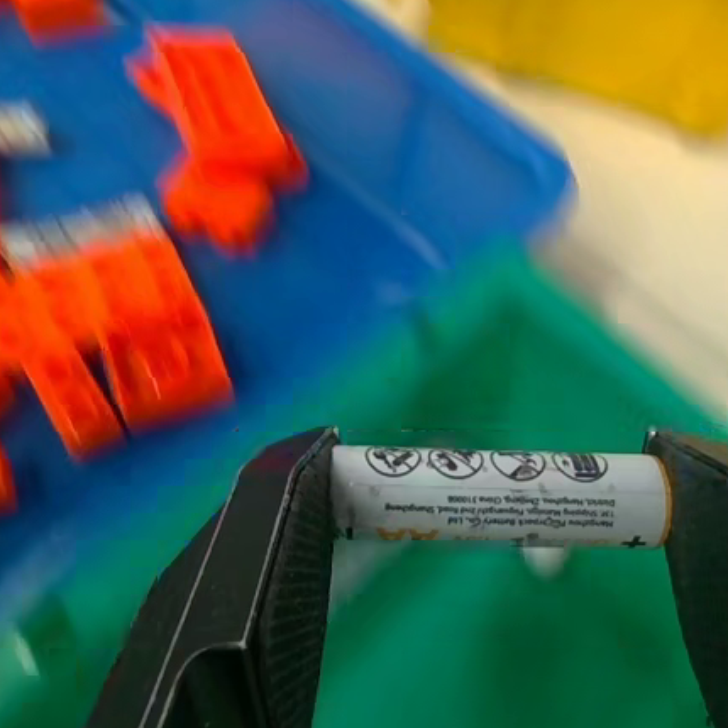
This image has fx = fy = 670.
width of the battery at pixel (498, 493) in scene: 1.2 cm
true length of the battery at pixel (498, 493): 4.6 cm
